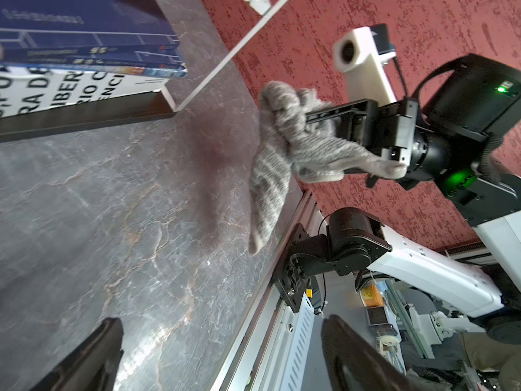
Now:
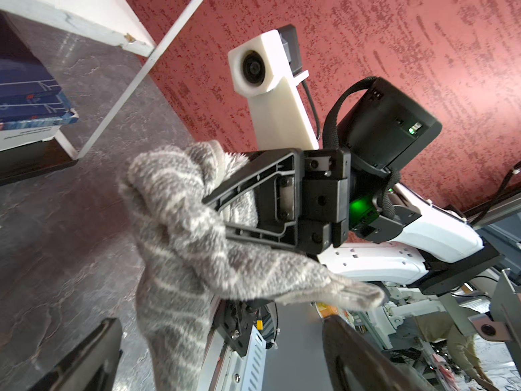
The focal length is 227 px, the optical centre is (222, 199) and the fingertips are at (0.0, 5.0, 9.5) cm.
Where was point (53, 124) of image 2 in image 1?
[169, 75]
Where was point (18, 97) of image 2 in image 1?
[155, 46]
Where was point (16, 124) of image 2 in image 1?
[150, 70]
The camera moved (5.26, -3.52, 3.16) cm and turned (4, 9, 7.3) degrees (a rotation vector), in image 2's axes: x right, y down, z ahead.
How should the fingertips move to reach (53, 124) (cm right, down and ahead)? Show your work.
In image 1: (169, 75)
Lens distortion: small
With the camera's turn undone = (169, 75) rotated by (-4, -9, -7.3) degrees = (117, 99)
Shift in x = 117 - 53 = 64 px
Pixels from centre = 117 - 222 = -105 px
Depth = (focal length · move right - pixels from centre · move ahead) / shift = (227 · 5.26 - (-105) · 3.16) / 64 = (1194.02 - (-331.8)) / 64 = 1525.82 / 64 = 23.8 cm
Right of the camera ≈ -17.7 cm
Down from the camera ≈ -7.4 cm
From the fingertips = (right, down, depth) - fingertips = (-17.7, -7.4, 23.8) - (0.0, 5.0, 9.5) = (-17.7, -12.4, 14.3) cm
Between the fingers? no
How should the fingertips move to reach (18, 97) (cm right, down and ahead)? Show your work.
In image 1: (155, 46)
Lens distortion: small
With the camera's turn undone = (155, 46) rotated by (-4, -9, -7.3) degrees = (99, 71)
Shift in x = 99 - 18 = 81 px
Pixels from centre = 99 - 222 = -123 px
Depth = (focal length · move right - pixels from centre · move ahead) / shift = (227 · 5.26 - (-123) · 3.16) / 81 = (1194.02 - (-388.68)) / 81 = 1582.7 / 81 = 19.5 cm
Right of the camera ≈ -17.5 cm
Down from the camera ≈ -8.3 cm
From the fingertips = (right, down, depth) - fingertips = (-17.5, -8.3, 19.5) - (0.0, 5.0, 9.5) = (-17.5, -13.3, 10.0) cm
Between the fingers? no
